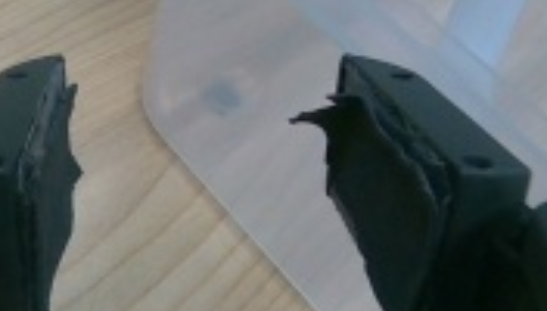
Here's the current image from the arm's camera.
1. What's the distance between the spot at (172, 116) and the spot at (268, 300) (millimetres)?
62
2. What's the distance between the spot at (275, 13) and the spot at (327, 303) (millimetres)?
92
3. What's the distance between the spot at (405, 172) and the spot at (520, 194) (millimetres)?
13
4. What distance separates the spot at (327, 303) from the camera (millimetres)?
206
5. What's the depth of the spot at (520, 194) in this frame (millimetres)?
84
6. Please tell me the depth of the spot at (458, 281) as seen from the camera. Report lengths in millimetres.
87
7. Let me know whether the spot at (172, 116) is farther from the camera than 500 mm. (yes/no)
No.
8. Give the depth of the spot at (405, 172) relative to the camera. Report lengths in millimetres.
90
